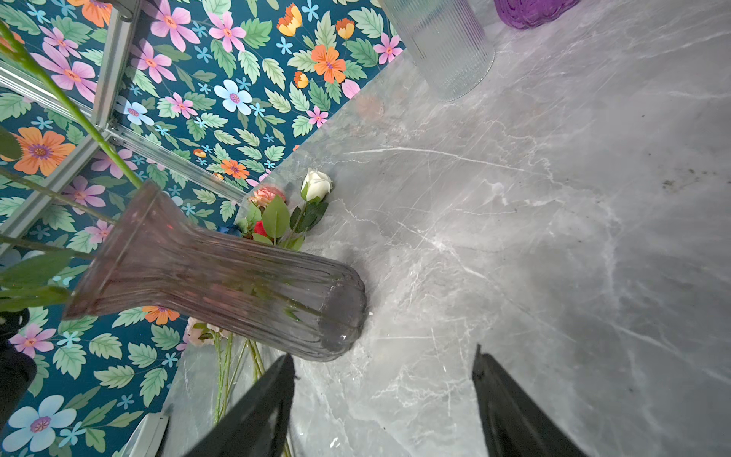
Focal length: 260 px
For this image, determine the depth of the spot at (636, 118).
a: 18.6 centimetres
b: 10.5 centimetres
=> a
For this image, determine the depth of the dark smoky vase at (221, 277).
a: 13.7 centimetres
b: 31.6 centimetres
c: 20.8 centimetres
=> c
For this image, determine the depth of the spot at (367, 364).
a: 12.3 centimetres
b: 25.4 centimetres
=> b
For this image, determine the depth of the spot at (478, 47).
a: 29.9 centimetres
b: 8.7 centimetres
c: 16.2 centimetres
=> a
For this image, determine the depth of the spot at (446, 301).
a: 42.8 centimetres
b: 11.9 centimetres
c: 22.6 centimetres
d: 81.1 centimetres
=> c
